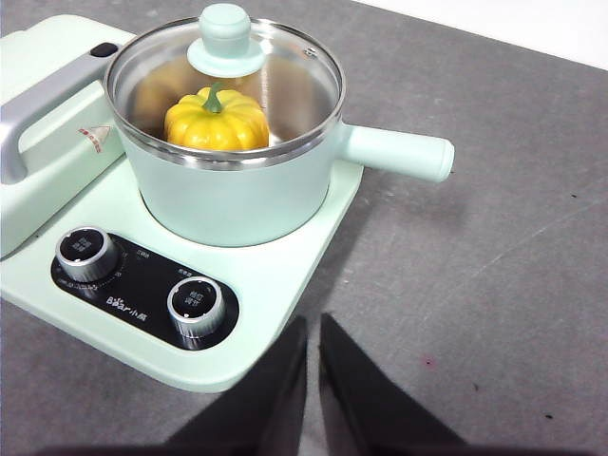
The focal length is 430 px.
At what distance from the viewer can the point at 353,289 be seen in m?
0.365

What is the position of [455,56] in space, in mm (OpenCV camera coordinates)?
(204, -241, 610)

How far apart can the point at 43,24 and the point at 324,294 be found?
38.1 cm

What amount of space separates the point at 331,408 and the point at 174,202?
0.714 ft

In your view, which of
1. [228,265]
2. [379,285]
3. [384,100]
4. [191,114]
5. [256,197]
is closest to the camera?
[256,197]

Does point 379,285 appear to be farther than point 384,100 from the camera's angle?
No

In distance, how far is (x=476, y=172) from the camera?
0.465 metres

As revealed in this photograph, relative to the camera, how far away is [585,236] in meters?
0.420

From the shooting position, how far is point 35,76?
1.199 ft

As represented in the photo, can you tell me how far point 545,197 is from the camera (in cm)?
44.9

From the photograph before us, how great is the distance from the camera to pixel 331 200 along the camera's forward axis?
0.351m

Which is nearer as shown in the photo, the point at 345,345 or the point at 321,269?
the point at 345,345

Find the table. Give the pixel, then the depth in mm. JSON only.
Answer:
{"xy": [494, 266], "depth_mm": 390}

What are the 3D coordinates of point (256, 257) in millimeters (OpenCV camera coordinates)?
(-40, 23, 310)

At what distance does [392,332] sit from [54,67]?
0.366 meters

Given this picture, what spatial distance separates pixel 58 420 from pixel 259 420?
0.924ft

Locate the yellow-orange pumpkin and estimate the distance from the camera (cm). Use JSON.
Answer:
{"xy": [216, 121], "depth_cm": 32.1}

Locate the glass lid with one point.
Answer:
[226, 53]

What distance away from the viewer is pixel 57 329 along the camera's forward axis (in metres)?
0.322

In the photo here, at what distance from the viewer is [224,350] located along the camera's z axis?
0.870 feet
